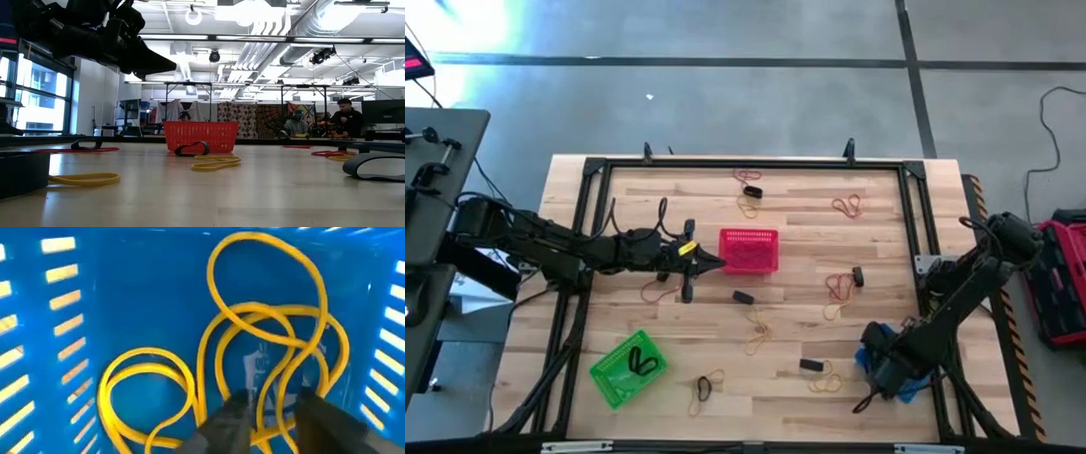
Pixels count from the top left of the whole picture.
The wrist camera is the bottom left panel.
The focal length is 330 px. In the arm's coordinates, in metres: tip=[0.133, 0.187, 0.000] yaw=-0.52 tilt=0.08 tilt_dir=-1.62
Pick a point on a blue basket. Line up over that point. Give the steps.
Blue basket: pixel (10, 317)
Spot straight below the gripper: (276, 395)
Offset right in the picture ≈ -0.060 m
Offset up in the picture ≈ 0.039 m
Picture right, in the arm's axes = (cos(yaw), sin(yaw)) = (cos(-0.52), sin(-0.52)) = (0.868, -0.497)
Picture up, in the arm's axes = (-sin(yaw), cos(yaw)) = (0.497, 0.868)
Move = offset right · picture right + offset up · picture up = -0.060 · (0.868, -0.497) + 0.039 · (0.497, 0.868) = (-0.033, 0.064) m
Goal = tip + move = (0.133, 0.187) + (-0.033, 0.064) = (0.100, 0.251) m
Distance to move = √((-0.033)² + 0.064²) = 0.072 m
Lined up to begin with (within 0.02 m)? 0.072 ≥ 0.02, so no
